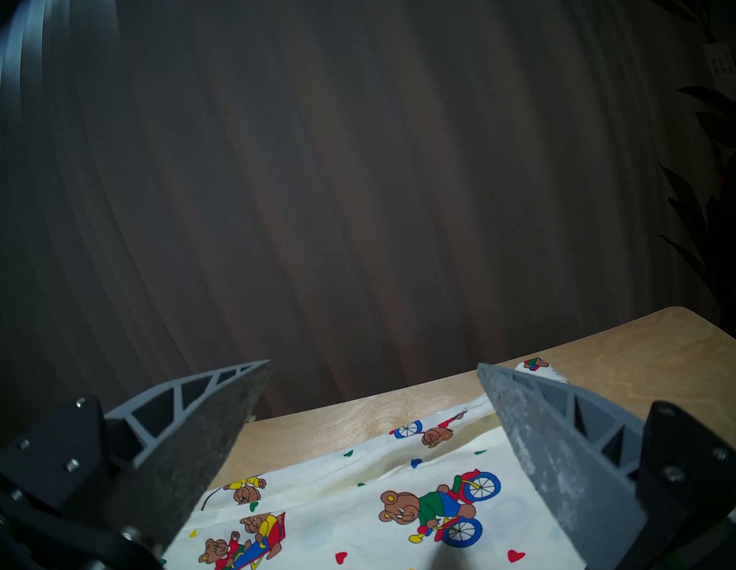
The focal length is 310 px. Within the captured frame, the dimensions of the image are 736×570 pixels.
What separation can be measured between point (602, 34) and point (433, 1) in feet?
1.428

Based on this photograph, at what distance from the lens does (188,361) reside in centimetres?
98.6

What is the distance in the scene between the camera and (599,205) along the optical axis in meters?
0.703

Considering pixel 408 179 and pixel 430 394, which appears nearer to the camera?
pixel 430 394

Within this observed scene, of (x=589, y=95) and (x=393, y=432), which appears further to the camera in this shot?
(x=589, y=95)

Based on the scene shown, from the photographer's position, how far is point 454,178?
722mm

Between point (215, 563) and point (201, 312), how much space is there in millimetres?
850

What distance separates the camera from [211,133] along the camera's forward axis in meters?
0.778

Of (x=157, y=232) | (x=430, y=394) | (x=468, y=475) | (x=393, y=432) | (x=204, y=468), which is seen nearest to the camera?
(x=204, y=468)

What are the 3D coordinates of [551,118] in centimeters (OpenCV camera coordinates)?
(43.8, -39.9, 65.5)

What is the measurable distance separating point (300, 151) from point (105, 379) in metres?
1.150

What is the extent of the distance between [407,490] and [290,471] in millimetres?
120

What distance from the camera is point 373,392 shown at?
3.116 feet

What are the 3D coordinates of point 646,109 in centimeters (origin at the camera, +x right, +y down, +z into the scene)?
(71.4, -45.1, 61.3)

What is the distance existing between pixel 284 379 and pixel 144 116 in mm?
904

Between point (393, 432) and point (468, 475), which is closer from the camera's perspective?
point (468, 475)

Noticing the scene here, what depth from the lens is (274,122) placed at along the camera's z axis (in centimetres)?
74.5

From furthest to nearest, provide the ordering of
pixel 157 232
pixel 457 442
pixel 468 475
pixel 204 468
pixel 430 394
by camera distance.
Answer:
1. pixel 157 232
2. pixel 430 394
3. pixel 457 442
4. pixel 468 475
5. pixel 204 468

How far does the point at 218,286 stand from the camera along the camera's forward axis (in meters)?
0.901

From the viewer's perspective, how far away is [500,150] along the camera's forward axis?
27.23 inches

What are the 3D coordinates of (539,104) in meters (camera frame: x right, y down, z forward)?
(0.406, -0.428, 0.649)

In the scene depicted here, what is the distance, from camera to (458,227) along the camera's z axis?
0.759 meters

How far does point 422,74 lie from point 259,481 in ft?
2.650
